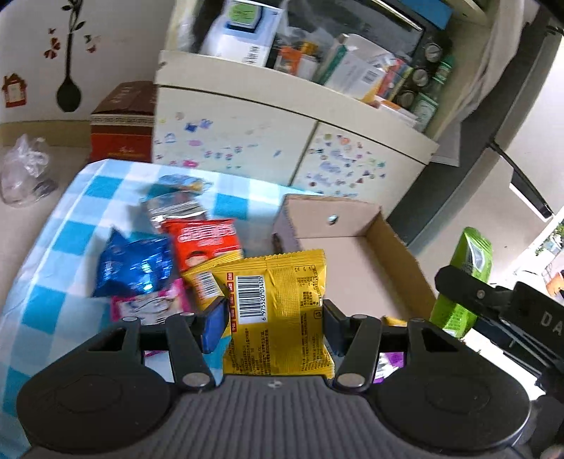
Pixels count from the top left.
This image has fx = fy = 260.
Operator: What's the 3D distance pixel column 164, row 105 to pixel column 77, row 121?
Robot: 72.4 centimetres
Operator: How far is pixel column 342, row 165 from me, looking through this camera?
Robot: 46.7 centimetres
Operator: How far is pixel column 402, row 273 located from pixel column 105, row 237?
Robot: 43.4 centimetres
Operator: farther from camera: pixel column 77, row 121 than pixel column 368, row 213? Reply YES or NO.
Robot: YES
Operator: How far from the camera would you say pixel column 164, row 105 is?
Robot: 34.7 centimetres
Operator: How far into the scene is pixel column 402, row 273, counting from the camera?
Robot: 37.6 centimetres
